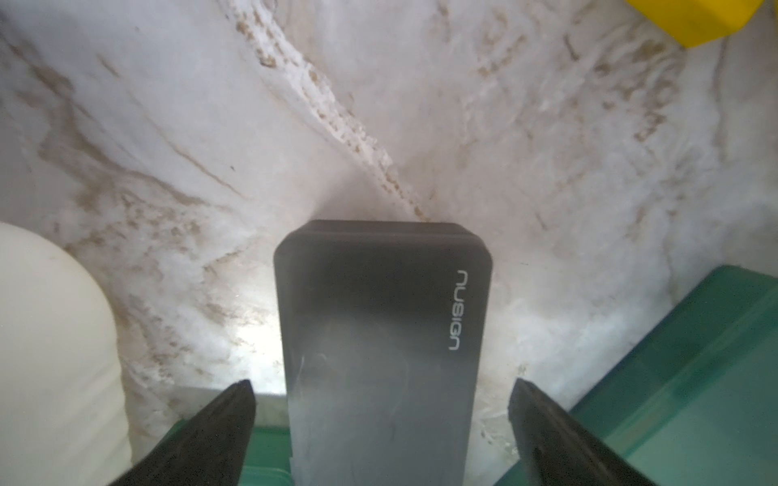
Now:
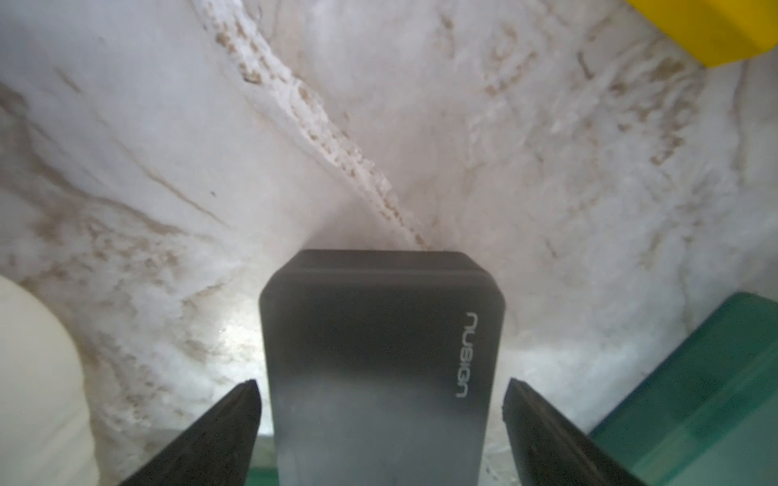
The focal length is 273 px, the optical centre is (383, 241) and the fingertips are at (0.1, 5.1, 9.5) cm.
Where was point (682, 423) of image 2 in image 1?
[665, 385]
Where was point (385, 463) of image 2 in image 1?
[385, 413]
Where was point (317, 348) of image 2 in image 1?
[325, 302]
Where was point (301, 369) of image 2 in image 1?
[311, 321]
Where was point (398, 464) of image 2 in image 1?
[397, 413]
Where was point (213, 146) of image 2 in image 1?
[233, 125]
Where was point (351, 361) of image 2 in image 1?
[355, 315]
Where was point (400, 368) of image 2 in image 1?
[398, 321]
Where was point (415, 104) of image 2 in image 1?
[414, 85]
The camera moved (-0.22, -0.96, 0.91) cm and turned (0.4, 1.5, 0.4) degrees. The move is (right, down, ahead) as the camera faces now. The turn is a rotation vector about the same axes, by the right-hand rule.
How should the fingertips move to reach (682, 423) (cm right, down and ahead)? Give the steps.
Match in image 1: (665, 385)
Lens distortion: small
Without the rotation = (665, 385) rotated by (-0.4, -1.5, -0.4) degrees = (653, 382)
Parallax in y = 382 - 423 = -41 px
Pixels from centre = 382 - 241 = 141 px
Depth = (focal length × move down - pixels from centre × move ahead) / parallax = (273 × (-0.96) - 141 × 0.91) / (-41) = (-262.08 - 128.31) / (-41) = -390.39 / (-41) = 9.5 cm
Right of the camera ≈ 10.4 cm
Down from the camera ≈ 5.9 cm
Offset = (right, down, depth) - fingertips = (10.4, 5.9, 9.5) - (0.1, 5.1, 9.5) = (10.3, 0.8, 0.0) cm
Between the fingers? no
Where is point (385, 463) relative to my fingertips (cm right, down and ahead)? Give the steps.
Match in image 1: (385, 413)
Lens distortion: small
Without the rotation = (385, 413) rotated by (-0.4, -1.5, -0.4) degrees = (379, 416)
Parallax in y = 416 - 463 = -47 px
Pixels from centre = 416 - 241 = 175 px
Depth = (focal length × move down - pixels from centre × move ahead) / parallax = (273 × (-0.96) - 175 × 0.91) / (-47) = (-262.08 - 159.25) / (-47) = -421.33 / (-47) = 9.0 cm
Right of the camera ≈ 0.1 cm
Down from the camera ≈ 6.8 cm
Offset = (right, down, depth) - fingertips = (0.1, 6.8, 9.0) - (0.1, 5.1, 9.5) = (0.0, 1.7, -0.5) cm
Between the fingers? maybe
